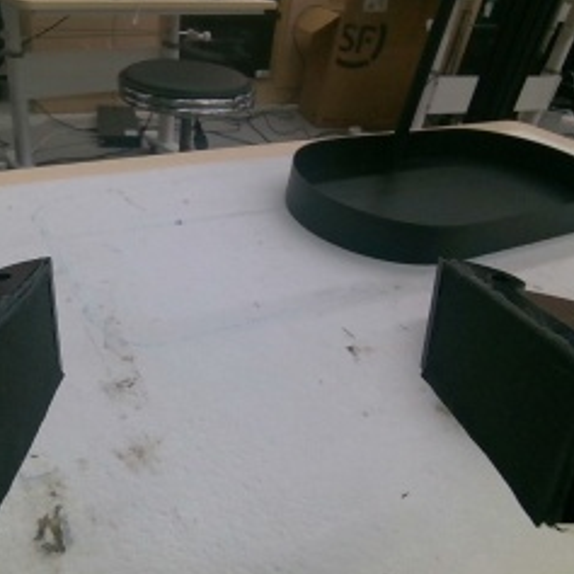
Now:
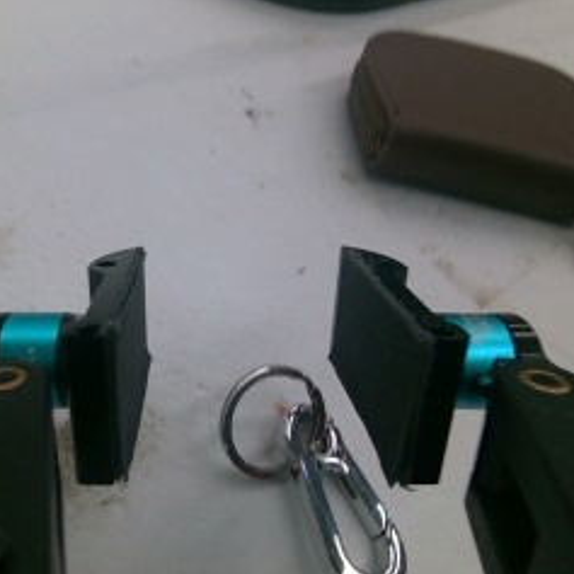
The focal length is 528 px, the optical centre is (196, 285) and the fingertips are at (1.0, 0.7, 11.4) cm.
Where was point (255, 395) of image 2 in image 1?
out of view
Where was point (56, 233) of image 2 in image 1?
[195, 446]
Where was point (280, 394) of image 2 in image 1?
out of view
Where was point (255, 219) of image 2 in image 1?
[360, 443]
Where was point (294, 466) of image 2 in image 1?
out of view
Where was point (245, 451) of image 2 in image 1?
out of view
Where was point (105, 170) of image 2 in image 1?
[232, 394]
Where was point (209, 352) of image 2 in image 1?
[325, 566]
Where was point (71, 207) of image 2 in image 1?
[206, 424]
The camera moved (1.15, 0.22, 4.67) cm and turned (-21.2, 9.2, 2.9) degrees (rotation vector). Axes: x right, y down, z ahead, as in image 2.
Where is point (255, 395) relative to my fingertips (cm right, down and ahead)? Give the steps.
Match in image 1: out of view, so can't triangulate
Depth by eye ≈ 15.4 cm
Right of the camera = (x − centre x) × depth ÷ focal length = (255 − 196) × 15.4 ÷ 528 = 1.7 cm
Down from the camera = (y − centre y) × depth ÷ focal length = (395 − 285) × 15.4 ÷ 528 = 3.2 cm
Offset = (right, down, depth) − fingertips = (1.7, 3.2, 15.4) − (1.0, 0.7, 11.4) = (0.7, 2.5, 4.0) cm
Is that point where the fingertips would close? no
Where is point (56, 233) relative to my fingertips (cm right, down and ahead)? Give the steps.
Match in image 1: (195, 446)
Lens distortion: small
Without the rotation = (195, 446) rotated by (21.2, -9.2, -2.9) degrees = (113, 248)
Parallax in x = 113 − 56 = 57 px
Pixels from centre = 113 − 196 = -83 px
Depth = (focal length × move right − pixels from centre × move ahead) ÷ parallax = (528 × 1.15 − (-83) × 4.67) ÷ 57 = (607.2 − (-387.61)) ÷ 57 = 994.81 ÷ 57 = 17.5 cm
Right of the camera = (x − centre x) × depth ÷ focal length = (56 − 196) × 17.5 ÷ 528 = -4.6 cm
Down from the camera = (y − centre y) × depth ÷ focal length = (233 − 285) × 17.5 ÷ 528 = -1.7 cm
Offset = (right, down, depth) − fingertips = (-4.6, -1.7, 17.5) − (1.0, 0.7, 11.4) = (-5.6, -2.4, 6.1) cm
Is that point where the fingertips would close? no
